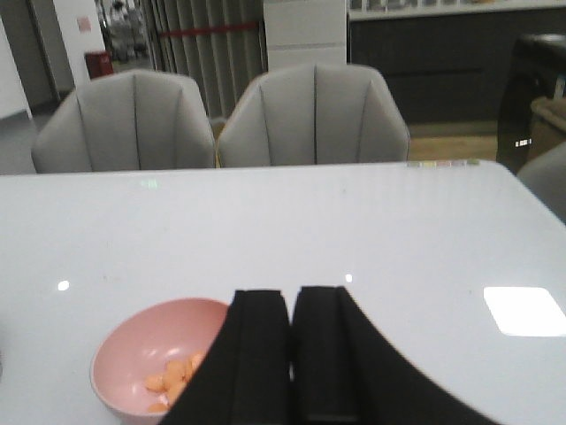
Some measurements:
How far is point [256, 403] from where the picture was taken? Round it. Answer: roughly 0.07 m
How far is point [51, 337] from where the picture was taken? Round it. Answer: roughly 0.50 m
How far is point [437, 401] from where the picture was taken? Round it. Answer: roughly 0.07 m
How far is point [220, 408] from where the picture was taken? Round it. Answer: roughly 0.07 m
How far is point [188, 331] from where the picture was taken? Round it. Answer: roughly 0.43 m
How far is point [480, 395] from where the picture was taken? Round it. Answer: roughly 0.39 m
